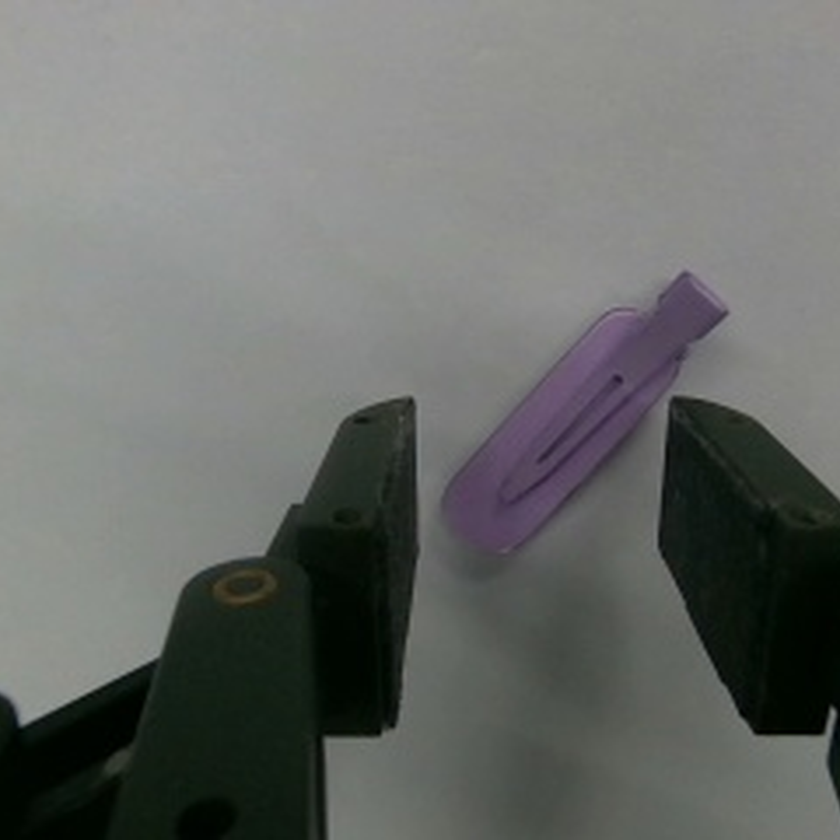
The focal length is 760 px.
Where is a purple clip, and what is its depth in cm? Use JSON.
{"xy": [610, 379], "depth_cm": 11.7}
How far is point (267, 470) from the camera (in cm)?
12.6
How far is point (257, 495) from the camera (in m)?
0.13
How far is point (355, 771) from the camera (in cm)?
13.0
